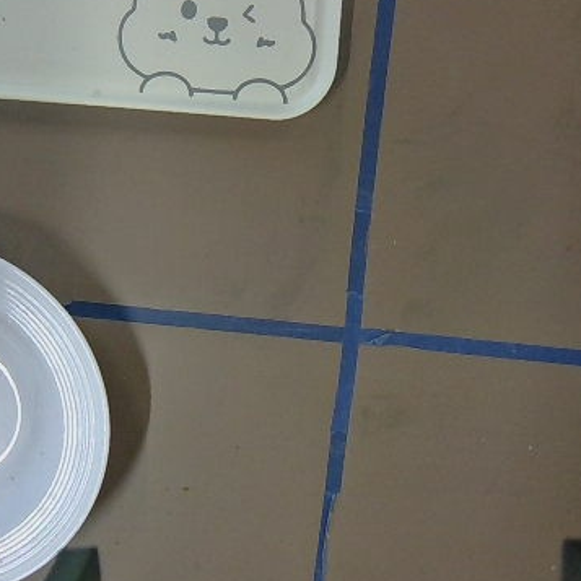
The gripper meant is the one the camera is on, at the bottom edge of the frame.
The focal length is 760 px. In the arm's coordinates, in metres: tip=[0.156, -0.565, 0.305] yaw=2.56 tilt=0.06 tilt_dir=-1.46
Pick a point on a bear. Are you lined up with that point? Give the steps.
Bear: pixel (214, 23)
Going straight down, the gripper lands at: (310, 347)
Gap right in the picture ≈ -0.053 m
Gap up in the picture ≈ 0.195 m
Picture right, in the arm's axes = (cos(yaw), sin(yaw)) = (cos(2.56), sin(2.56)) = (-0.836, 0.549)
Picture up, in the arm's axes = (-sin(yaw), cos(yaw)) = (-0.549, -0.836)
Move = gap right × picture right + gap up × picture up = -0.053 × (-0.836, 0.549) + 0.195 × (-0.549, -0.836) = (-0.063, -0.192) m
New position = tip + move = (0.156, -0.565) + (-0.063, -0.192) = (0.093, -0.757) m
Length of the move = √((-0.063)² + (-0.192)²) = 0.202 m
Lined up (within 0.02 m)? 0.202 ≥ 0.02, so no
